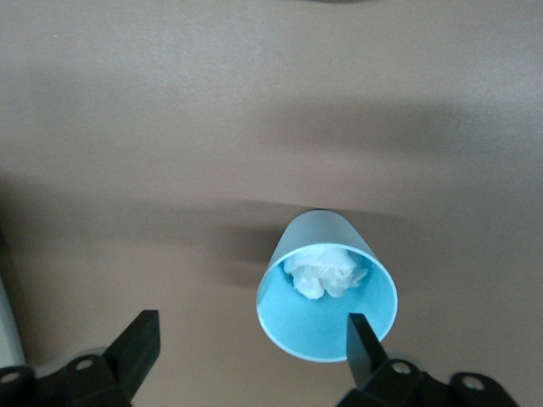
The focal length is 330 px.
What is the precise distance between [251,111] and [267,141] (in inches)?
0.92

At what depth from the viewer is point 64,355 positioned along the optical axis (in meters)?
0.32

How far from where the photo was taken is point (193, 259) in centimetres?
27.1

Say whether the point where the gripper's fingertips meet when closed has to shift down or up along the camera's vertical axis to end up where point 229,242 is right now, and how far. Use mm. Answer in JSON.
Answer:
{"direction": "up", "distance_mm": 34}

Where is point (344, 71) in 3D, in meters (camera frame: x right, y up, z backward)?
(0.046, 0.089, -0.216)

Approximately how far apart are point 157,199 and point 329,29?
0.567ft

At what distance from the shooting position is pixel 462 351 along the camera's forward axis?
28.1 centimetres

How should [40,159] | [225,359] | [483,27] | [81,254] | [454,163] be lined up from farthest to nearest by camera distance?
[225,359] > [81,254] > [40,159] > [454,163] > [483,27]

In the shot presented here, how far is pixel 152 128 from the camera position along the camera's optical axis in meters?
0.24

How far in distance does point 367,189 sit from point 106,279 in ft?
0.76

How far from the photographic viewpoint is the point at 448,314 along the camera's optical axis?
27.0 centimetres

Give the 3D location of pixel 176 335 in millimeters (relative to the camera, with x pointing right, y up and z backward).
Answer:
(-89, -117, -299)

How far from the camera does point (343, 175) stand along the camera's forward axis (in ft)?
0.78

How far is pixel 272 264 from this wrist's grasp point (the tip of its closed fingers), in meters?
0.04

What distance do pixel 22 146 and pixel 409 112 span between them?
28.6 centimetres

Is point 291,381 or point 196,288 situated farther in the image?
point 291,381

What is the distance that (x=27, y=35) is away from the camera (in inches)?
8.79

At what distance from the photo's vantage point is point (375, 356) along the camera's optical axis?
0.12 m

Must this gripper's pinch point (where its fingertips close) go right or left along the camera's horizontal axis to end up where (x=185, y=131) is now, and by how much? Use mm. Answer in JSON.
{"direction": "left", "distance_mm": 54}

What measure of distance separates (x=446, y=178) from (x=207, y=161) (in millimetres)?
174

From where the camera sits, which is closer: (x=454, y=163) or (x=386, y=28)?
(x=386, y=28)

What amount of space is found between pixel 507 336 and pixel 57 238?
1.270ft

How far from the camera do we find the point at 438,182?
0.24 metres

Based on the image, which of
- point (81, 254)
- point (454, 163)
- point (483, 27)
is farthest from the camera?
point (81, 254)

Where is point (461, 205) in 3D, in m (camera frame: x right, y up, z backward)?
(0.138, 0.001, -0.240)

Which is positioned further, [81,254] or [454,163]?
[81,254]

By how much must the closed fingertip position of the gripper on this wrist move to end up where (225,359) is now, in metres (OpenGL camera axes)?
(-0.035, -0.079, -0.139)
